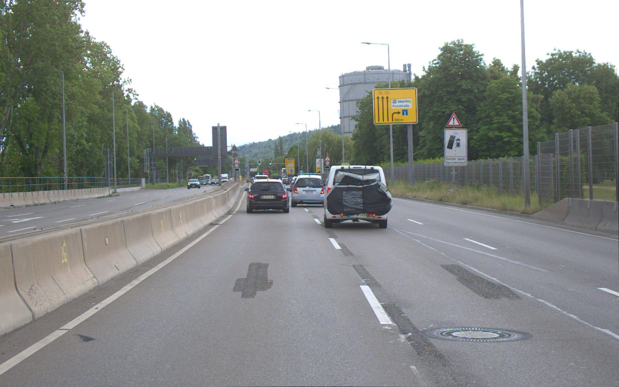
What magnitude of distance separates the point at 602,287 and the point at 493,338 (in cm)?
550

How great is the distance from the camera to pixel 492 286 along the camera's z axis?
52.3 ft

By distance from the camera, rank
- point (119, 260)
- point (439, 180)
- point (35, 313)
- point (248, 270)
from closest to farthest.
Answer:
point (35, 313) < point (119, 260) < point (248, 270) < point (439, 180)

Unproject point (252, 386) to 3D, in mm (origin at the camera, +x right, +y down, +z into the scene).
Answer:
(-408, 1446, 8187)

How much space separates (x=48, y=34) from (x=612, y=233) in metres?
53.3

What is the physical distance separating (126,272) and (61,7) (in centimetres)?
6490

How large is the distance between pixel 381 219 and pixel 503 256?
9871 millimetres

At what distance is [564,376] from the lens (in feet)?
28.5

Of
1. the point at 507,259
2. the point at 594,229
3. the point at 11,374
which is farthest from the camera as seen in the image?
the point at 594,229

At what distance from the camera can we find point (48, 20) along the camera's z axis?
74509 mm

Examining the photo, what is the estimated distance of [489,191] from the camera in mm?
54160

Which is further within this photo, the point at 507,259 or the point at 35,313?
the point at 507,259

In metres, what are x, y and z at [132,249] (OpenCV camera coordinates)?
(-2.89, 0.98, 18.28)

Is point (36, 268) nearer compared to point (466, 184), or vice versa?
point (36, 268)

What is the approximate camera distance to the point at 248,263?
19718 mm

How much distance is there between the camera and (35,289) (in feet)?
39.0

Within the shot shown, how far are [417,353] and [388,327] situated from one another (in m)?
1.62

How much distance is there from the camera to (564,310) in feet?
42.6

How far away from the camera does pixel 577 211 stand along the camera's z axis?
33.8 metres

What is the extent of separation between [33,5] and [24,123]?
31.3 ft

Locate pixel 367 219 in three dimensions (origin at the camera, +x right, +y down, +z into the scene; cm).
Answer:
(167, 83, 3083)

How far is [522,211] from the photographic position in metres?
41.2

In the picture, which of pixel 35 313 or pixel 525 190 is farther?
pixel 525 190
